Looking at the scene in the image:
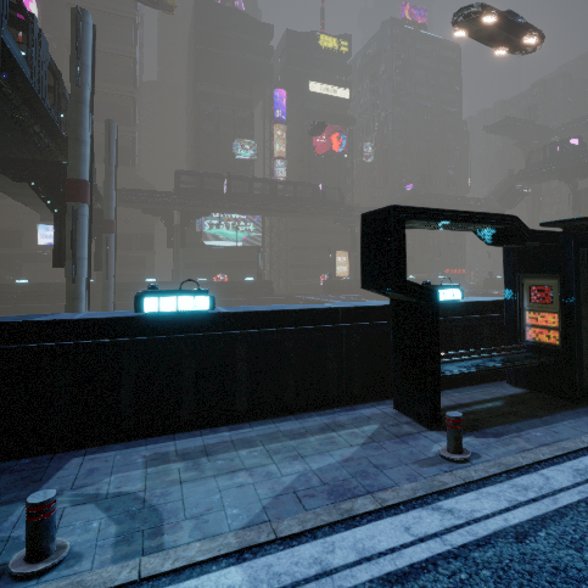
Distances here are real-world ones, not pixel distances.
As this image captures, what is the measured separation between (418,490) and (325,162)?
204ft

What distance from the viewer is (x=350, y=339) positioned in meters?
8.07

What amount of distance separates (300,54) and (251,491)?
70.4m

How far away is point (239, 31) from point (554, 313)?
67.4m

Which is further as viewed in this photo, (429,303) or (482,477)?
(429,303)

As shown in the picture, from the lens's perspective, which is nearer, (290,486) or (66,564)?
(66,564)

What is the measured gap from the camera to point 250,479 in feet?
17.9

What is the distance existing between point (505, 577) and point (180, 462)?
429 centimetres

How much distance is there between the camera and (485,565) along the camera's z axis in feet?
12.0

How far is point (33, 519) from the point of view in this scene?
4029 mm

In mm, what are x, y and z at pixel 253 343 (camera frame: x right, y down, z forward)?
(-705, 878, 7420)

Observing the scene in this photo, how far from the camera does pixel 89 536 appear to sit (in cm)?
449

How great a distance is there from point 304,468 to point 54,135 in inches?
731

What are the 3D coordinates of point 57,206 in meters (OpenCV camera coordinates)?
(-10.91, -4.21, 19.02)

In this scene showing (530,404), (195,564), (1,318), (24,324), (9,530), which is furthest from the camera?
(530,404)

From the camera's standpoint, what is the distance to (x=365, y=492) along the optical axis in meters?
4.97

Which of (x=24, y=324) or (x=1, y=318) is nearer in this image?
(x=24, y=324)

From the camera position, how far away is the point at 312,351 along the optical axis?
7.81 metres

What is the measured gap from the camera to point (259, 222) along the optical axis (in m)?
60.3

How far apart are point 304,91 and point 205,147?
19.3 metres

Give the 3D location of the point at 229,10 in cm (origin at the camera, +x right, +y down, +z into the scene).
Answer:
(-987, -4388, 5735)

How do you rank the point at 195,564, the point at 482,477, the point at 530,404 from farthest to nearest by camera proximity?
the point at 530,404
the point at 482,477
the point at 195,564

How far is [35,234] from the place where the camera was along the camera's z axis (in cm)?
5544
